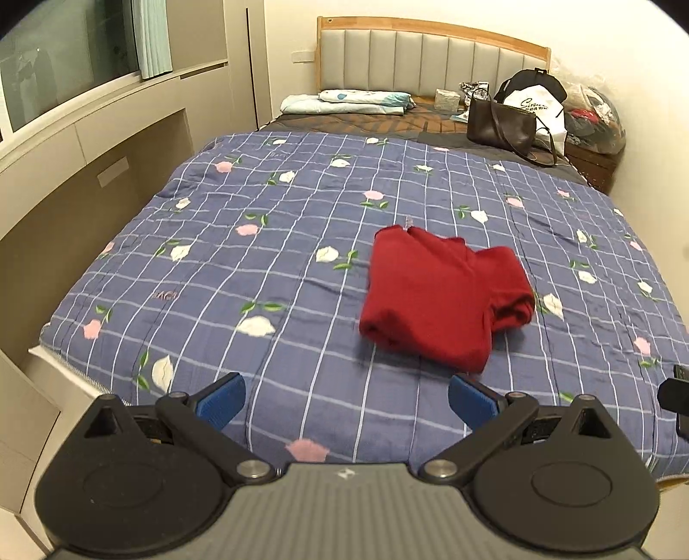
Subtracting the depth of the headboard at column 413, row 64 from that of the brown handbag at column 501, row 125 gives -451 mm.
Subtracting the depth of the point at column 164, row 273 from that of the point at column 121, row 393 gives -146 mm.
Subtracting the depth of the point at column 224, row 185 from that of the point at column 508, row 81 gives 535 mm.
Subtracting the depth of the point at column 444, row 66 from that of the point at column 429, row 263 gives -1001 mm.
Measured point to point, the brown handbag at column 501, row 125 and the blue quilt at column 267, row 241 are 1112 mm apart.
